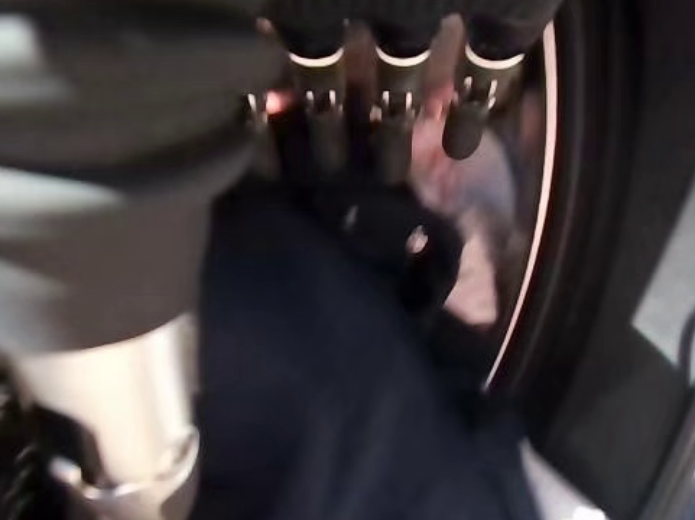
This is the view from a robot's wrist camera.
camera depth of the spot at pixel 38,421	7.8 centimetres.
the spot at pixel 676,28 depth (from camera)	17.3 centimetres.
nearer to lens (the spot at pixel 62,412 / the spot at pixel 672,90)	The spot at pixel 62,412.
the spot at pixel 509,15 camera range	7.6 centimetres.
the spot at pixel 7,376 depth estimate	12.6 centimetres.
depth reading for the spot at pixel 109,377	7.3 centimetres.
